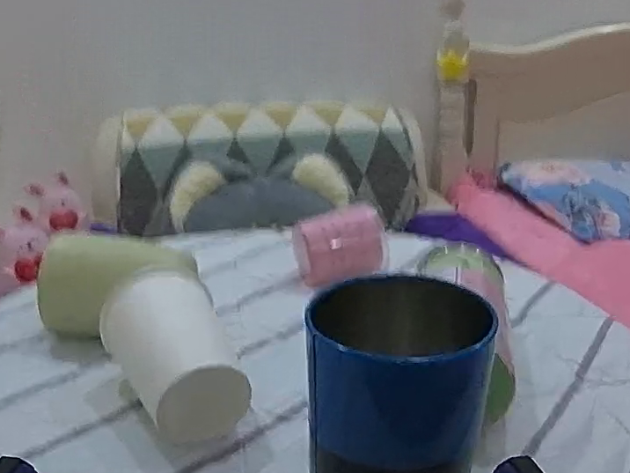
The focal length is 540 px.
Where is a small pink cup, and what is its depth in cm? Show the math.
Location: (344, 244)
Endpoints: (296, 257), (384, 233)
Size in the image = sqrt((384 - 296)^2 + (257 - 233)^2) = 91 px
Actual size: about 7.7 cm
Depth = focal length * actual size / size in the image = 540 * 7.7 / 91 = 45.7 cm
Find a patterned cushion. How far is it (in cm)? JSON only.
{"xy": [363, 136], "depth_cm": 114.7}
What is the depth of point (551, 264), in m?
0.869
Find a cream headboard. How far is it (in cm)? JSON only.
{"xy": [545, 100], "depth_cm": 121.9}
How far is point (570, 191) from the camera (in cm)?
103.8
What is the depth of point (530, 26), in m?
1.162
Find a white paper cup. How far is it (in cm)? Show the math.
Location: (158, 323)
Endpoints: (127, 378), (223, 333)
Size in the image = sqrt((223 - 127)^2 + (378 - 333)^2) = 106 px
Actual size: about 5.7 cm
Depth = focal length * actual size / size in the image = 540 * 5.7 / 106 = 29.0 cm
